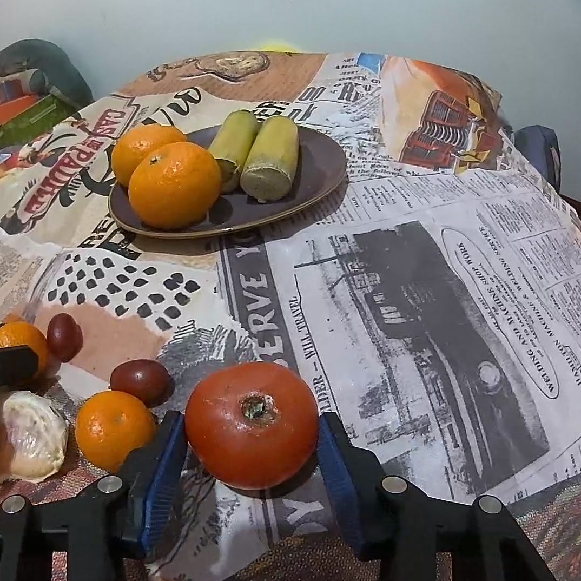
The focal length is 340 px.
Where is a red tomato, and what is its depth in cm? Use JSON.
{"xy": [251, 420], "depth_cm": 10.4}
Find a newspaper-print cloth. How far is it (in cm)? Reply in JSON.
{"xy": [443, 307], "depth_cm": 16.2}
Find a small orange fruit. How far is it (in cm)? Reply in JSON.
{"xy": [112, 424], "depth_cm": 11.9}
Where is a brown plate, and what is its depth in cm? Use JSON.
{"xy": [319, 173], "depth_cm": 22.6}
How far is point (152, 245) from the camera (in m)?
0.23
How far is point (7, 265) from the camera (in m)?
0.24
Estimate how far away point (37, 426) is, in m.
0.12
